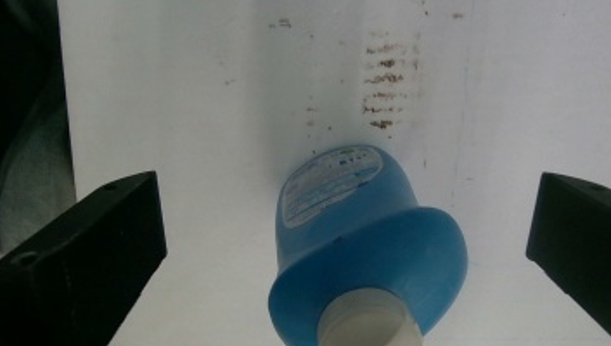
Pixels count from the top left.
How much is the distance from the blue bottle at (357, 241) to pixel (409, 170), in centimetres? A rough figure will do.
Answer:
17 centimetres.
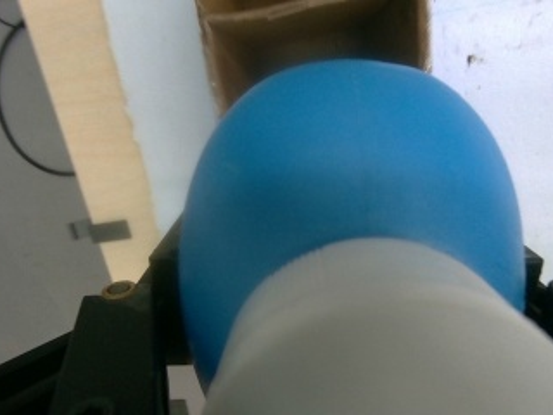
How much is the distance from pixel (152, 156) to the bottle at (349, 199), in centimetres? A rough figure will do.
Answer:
32 centimetres.
